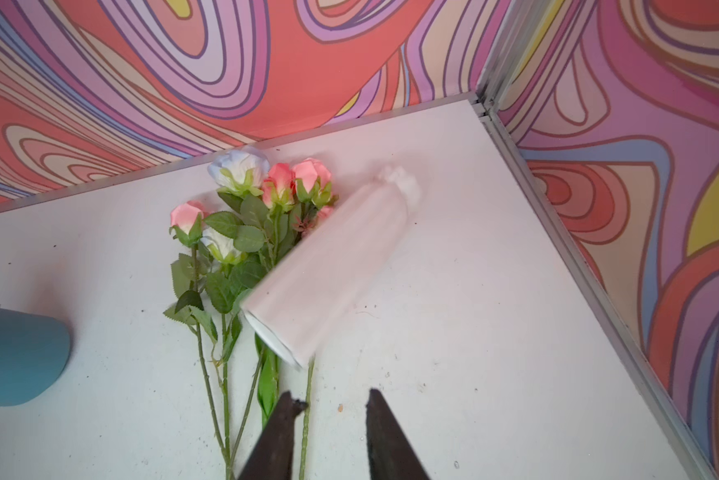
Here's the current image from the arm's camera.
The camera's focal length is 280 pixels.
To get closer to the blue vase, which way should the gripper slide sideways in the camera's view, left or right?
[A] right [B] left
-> [B]
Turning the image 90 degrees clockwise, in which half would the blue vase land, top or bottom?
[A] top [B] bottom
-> [A]
